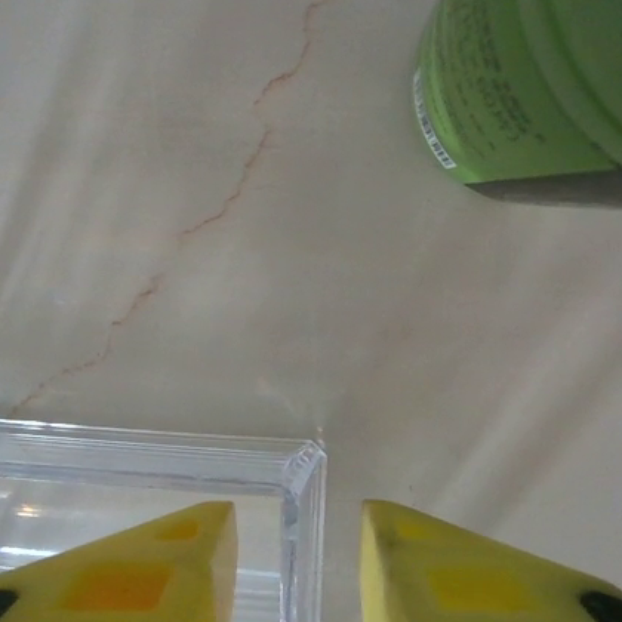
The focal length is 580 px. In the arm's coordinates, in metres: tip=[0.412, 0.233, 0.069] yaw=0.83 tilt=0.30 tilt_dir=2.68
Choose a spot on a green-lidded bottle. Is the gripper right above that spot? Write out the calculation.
Green-lidded bottle: at (575, 85)
Spot straight below the gripper: (315, 423)
Error right in the image ≈ 0.028 m
Error up in the image ≈ 0.062 m
Image right, in the arm's axes = (cos(yaw), sin(yaw)) = (cos(0.83), sin(0.83)) = (0.675, 0.738)
Image up, in the arm's axes = (-sin(yaw), cos(yaw)) = (-0.738, 0.675)
Move = error right × image right + error up × image up = 0.028 × (0.675, 0.738) + 0.062 × (-0.738, 0.675) = (-0.027, 0.063) m
Target = tip + move = (0.412, 0.233) + (-0.027, 0.063) = (0.385, 0.296) m
Distance to move = √((-0.027)² + 0.063²) = 0.069 m
Lined up (within 0.02 m)? 0.069 ≥ 0.02, so no
